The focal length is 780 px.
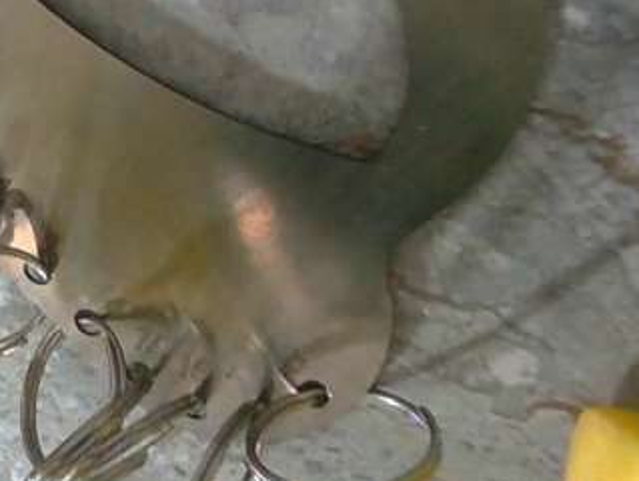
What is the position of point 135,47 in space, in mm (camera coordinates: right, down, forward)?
(-22, -23, 91)

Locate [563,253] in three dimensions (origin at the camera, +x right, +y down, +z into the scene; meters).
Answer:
(0.027, 0.001, 0.093)

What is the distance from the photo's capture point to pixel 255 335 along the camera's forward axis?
106 millimetres

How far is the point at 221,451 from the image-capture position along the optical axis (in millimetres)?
116

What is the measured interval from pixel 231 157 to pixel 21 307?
42 mm

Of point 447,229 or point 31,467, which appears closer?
point 447,229

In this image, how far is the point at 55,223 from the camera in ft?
0.342

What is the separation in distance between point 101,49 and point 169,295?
0.034 m

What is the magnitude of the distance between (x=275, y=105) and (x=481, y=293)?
0.108ft

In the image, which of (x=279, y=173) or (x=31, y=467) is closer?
(x=279, y=173)

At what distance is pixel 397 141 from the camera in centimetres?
9.0

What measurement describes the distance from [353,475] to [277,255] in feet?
0.113

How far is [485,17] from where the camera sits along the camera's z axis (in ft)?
0.271

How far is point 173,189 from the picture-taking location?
9.9cm

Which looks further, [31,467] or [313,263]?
[31,467]

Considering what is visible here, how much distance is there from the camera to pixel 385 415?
0.108 meters

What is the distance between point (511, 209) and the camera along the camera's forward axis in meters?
0.092
